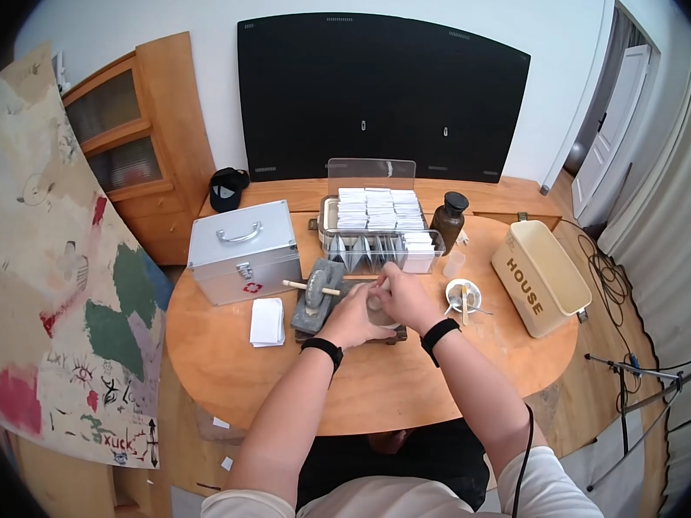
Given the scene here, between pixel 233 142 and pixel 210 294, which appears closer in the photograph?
pixel 210 294

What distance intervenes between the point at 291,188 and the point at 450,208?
32.01 inches

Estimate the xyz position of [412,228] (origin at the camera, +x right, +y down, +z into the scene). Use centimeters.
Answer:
(16.9, -7.8, 65.5)

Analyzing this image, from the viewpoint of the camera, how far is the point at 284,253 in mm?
525

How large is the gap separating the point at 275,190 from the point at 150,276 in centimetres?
86.4

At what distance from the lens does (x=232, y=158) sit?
3.824 feet

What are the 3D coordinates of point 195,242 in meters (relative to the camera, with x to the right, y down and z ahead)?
(-0.326, -0.034, 0.511)

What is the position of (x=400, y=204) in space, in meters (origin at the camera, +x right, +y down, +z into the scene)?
(0.147, -0.146, 0.688)

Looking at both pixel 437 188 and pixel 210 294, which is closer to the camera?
pixel 210 294

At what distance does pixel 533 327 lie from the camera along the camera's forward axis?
53.9 cm

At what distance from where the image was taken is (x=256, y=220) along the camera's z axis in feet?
1.790

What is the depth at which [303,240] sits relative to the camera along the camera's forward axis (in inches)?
29.70

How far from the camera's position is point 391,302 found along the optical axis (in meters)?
0.433

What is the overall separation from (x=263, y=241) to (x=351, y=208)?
0.824ft

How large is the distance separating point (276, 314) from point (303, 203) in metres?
0.724

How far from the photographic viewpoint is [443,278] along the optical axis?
0.667m

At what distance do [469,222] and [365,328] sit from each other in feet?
2.075

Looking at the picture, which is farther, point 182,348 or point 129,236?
point 129,236

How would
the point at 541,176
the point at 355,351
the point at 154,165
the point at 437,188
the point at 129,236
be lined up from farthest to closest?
1. the point at 541,176
2. the point at 437,188
3. the point at 129,236
4. the point at 154,165
5. the point at 355,351

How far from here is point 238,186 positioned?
4.034 ft

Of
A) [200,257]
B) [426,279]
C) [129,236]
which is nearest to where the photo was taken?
[200,257]

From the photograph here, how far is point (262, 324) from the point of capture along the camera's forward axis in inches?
20.64

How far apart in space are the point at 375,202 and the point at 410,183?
5.41 inches
